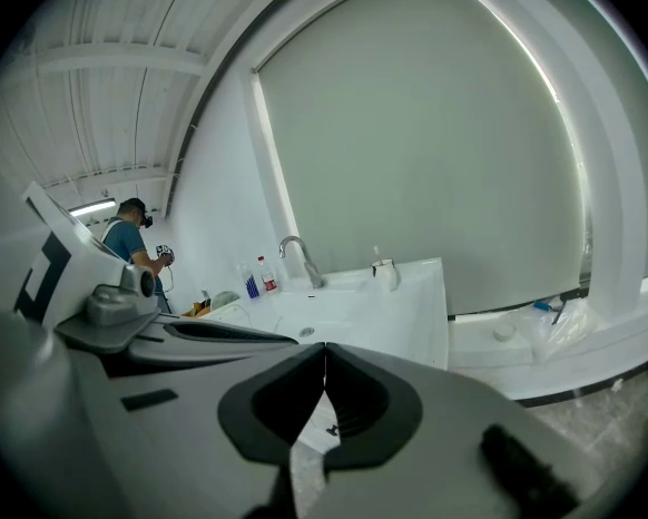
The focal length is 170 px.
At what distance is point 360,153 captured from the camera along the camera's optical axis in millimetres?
731

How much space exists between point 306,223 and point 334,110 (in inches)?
25.89

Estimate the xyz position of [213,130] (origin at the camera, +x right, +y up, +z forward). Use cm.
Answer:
(-102.1, 118.9, 116.0)

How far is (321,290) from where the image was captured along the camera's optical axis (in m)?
0.724

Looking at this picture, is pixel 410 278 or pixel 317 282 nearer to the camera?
pixel 410 278

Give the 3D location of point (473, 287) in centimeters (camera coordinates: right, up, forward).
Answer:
(67.7, -12.8, 60.7)

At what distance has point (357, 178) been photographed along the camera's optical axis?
0.773 m

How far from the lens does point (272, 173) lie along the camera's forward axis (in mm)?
983

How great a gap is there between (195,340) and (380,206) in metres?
0.813

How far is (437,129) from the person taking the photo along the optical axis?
0.525 meters

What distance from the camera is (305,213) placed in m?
0.989

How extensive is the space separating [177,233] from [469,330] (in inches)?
158.51

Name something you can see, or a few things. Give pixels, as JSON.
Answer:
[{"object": "toothbrush", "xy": [380, 261]}]

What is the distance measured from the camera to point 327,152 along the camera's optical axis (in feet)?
2.674

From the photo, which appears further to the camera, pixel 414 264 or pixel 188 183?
pixel 188 183

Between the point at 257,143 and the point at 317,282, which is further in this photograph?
the point at 257,143

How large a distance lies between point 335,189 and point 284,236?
403 mm

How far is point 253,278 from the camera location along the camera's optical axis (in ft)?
3.014
